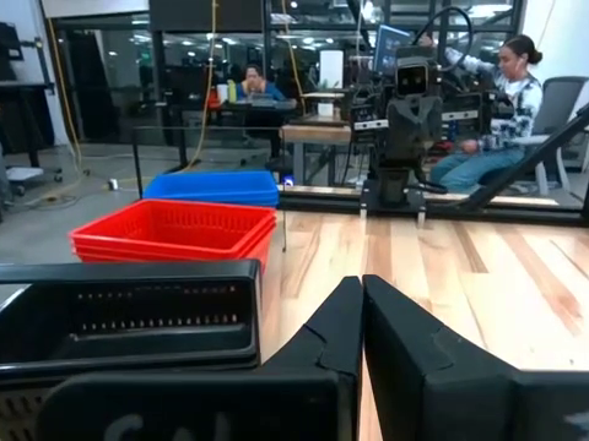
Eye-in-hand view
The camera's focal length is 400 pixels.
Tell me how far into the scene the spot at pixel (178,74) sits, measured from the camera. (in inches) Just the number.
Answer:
166.6
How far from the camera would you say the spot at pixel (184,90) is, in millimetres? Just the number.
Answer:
4290
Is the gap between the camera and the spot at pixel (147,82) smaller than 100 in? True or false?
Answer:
False
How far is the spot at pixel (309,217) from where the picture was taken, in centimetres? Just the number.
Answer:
74.3
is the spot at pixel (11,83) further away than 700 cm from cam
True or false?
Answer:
False
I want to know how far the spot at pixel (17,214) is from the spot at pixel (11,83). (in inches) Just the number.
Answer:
46.6
